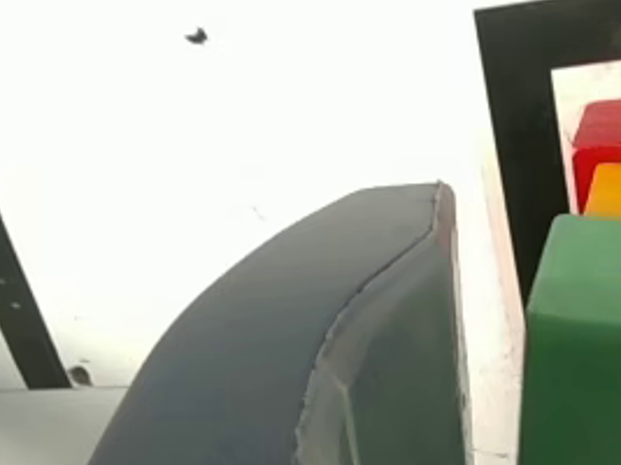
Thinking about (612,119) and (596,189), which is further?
(612,119)

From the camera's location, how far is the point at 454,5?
9.39 inches

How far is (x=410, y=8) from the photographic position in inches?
9.57

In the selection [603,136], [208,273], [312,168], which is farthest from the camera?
[208,273]

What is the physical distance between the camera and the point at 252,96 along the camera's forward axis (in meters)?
0.269

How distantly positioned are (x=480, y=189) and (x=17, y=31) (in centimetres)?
14.7

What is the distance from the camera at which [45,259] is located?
1.053 feet

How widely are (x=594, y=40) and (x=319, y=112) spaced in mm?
80

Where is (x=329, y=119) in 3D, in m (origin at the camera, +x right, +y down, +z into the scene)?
(0.006, -0.032, 0.264)

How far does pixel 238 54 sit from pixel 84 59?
5.0 centimetres

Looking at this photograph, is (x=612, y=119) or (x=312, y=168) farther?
(x=312, y=168)

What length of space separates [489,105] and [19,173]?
0.157 m

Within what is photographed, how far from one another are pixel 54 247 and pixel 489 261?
14.7 centimetres

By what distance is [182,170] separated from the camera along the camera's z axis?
0.945ft

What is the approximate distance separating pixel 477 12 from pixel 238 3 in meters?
0.068

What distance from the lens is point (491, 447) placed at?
288 mm

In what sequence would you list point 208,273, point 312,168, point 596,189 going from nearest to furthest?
1. point 596,189
2. point 312,168
3. point 208,273

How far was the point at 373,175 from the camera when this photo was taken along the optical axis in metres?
0.266

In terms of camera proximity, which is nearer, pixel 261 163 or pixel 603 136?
pixel 603 136

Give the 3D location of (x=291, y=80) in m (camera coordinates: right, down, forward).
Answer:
(-0.004, -0.043, 0.263)

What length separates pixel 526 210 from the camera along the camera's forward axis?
25.3cm

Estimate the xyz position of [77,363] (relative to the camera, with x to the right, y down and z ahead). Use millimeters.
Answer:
(-81, 47, 336)

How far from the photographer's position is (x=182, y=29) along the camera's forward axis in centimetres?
26.9
